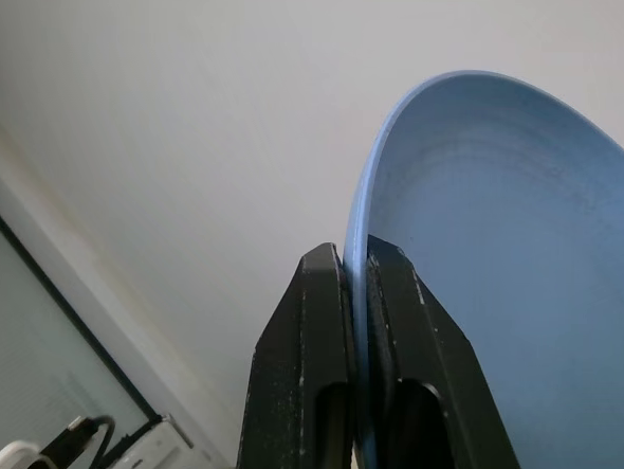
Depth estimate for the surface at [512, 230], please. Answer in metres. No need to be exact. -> That's 0.17 m.
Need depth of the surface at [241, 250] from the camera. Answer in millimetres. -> I'd estimate 945 mm.
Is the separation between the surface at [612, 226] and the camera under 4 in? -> no
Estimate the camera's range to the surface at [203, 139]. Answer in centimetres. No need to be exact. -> 84 cm.
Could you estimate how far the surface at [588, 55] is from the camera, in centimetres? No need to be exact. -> 44 cm or so.
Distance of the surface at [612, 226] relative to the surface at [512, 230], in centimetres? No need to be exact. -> It's about 6 cm.
